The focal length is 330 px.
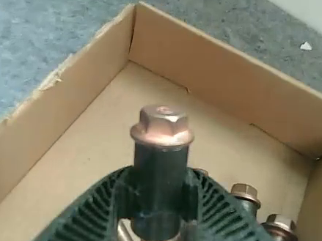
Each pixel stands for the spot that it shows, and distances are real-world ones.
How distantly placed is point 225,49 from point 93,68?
0.259 ft

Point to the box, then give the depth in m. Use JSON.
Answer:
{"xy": [228, 82], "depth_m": 0.210}

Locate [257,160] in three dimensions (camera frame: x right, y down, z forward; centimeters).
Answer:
(6.2, 2.6, 21.3)

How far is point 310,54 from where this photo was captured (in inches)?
11.05

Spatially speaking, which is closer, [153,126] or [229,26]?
[153,126]

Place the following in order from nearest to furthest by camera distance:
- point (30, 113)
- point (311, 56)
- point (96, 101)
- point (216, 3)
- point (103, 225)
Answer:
point (103, 225), point (30, 113), point (96, 101), point (311, 56), point (216, 3)

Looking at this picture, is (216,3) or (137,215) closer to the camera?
(137,215)

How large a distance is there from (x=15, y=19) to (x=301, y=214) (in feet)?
0.790

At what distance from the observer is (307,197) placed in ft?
0.655

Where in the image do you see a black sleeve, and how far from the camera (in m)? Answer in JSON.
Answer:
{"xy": [156, 163], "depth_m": 0.103}

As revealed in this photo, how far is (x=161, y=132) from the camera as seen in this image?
0.336 ft

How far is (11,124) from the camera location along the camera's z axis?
0.156 meters

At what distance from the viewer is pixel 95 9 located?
27.3cm

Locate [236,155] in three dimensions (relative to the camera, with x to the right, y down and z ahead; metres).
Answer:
(0.049, 0.023, 0.213)

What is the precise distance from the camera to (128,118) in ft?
0.708

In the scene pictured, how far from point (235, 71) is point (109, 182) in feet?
0.400

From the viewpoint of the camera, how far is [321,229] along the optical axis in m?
0.163

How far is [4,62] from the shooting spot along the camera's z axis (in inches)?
9.05
